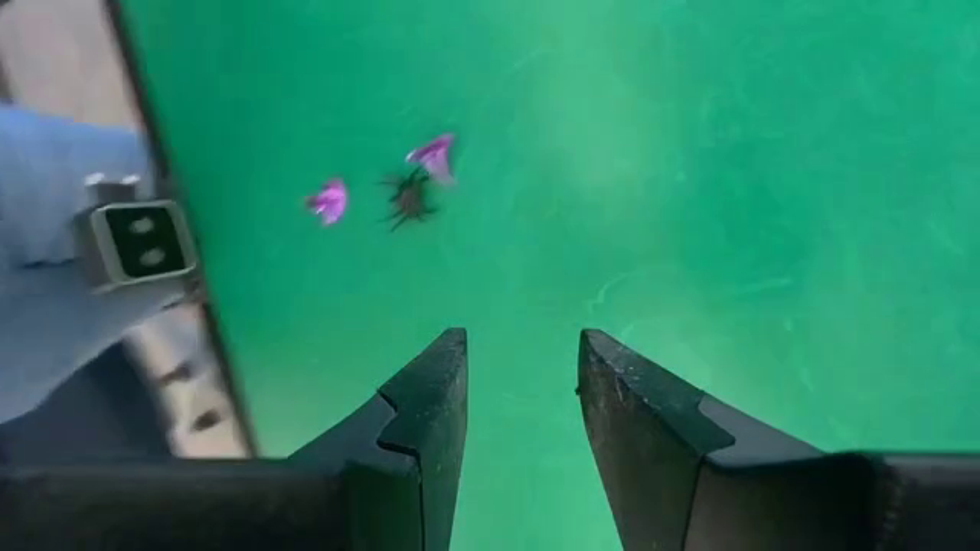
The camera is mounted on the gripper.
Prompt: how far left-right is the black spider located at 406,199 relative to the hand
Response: 5.0 centimeters to the left

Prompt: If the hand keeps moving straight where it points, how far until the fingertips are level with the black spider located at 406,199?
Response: 14.2 centimeters

